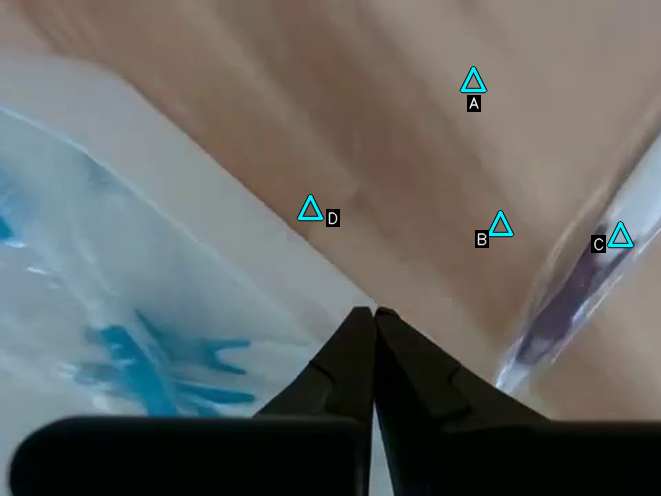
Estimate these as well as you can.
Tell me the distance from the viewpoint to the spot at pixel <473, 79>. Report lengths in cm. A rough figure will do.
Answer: 14
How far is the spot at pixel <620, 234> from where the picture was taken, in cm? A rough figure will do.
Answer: 15
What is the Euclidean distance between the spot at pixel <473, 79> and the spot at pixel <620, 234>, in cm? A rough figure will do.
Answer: 7
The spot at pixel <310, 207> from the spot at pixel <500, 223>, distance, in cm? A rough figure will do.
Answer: 7
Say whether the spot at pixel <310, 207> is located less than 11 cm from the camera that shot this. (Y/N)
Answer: N.
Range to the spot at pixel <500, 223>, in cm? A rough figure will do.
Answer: 15
